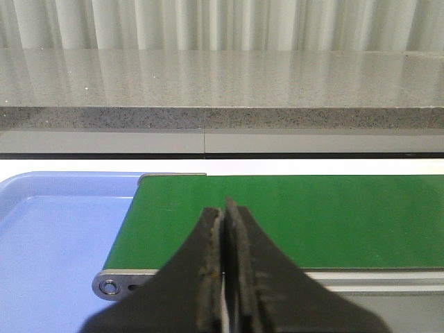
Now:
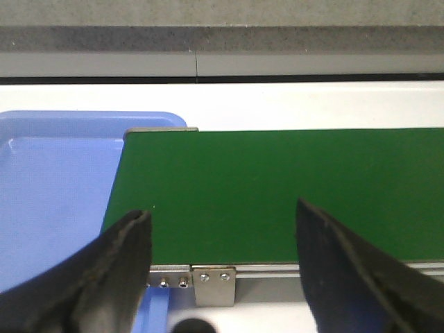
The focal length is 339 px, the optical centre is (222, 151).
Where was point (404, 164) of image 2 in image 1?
[400, 198]
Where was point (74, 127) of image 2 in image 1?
[90, 186]
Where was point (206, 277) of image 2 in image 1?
hidden
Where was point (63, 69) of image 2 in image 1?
[86, 146]
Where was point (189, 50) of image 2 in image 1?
[199, 128]
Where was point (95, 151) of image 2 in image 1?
[107, 207]
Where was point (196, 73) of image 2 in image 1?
[204, 150]
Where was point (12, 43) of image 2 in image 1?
[46, 121]
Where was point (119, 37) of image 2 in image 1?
[139, 117]
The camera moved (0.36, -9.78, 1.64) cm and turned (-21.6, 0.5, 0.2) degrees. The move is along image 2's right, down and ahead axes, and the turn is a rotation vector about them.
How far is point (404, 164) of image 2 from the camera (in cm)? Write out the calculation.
Match in image 1: (400, 198)
Lens distortion: small
Corrected for the turn = (400, 198) rotated by (21.6, -0.5, -0.2) degrees = (400, 68)
Parallax in y = 68 - 164 = -96 px
Pixels from centre = 68 - 151 = -83 px
Depth = (focal length * move down - pixels from centre * move ahead) / parallax = (339 * (-9.78) - (-83) * 1.64) / (-96) = (-3315.42 - (-136.12)) / (-96) = -3179.3 / (-96) = 33.1 cm
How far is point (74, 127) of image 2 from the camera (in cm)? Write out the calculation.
Match in image 1: (90, 186)
Lens distortion: small
Corrected for the turn = (90, 186) rotated by (21.6, -0.5, -0.2) degrees = (82, 56)
Parallax in y = 56 - 127 = -71 px
Pixels from centre = 56 - 151 = -95 px
Depth = (focal length * move down - pixels from centre * move ahead) / parallax = (339 * (-9.78) - (-95) * 1.64) / (-71) = (-3315.42 - (-155.8)) / (-71) = -3159.62 / (-71) = 44.5 cm
